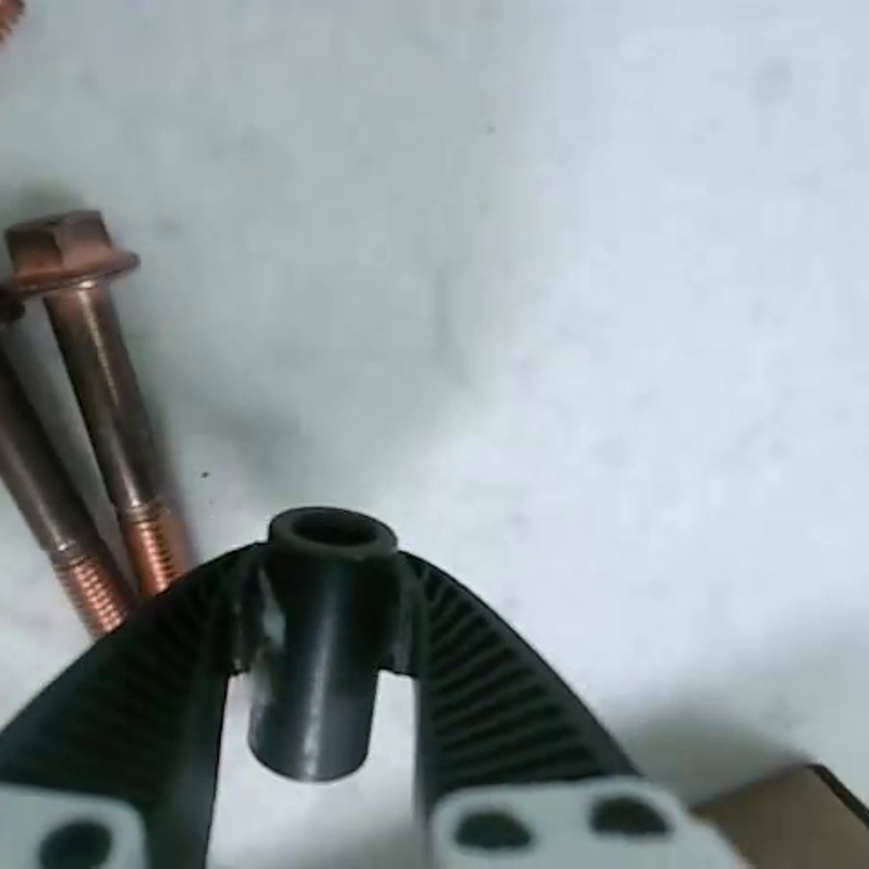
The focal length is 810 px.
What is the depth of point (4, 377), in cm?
12.5
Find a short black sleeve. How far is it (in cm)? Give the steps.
Position in the image: (319, 654)
Edges: (315, 780), (337, 510)
Span in the image = √((337 - 315)² + (780 - 510)²) = 271 px
Physical span ≈ 3.8 cm
Depth = focal length × physical span / span in the image = 810 × 3.8 / 271 = 11.4 cm
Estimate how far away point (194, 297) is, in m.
0.134
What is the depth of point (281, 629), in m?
0.113
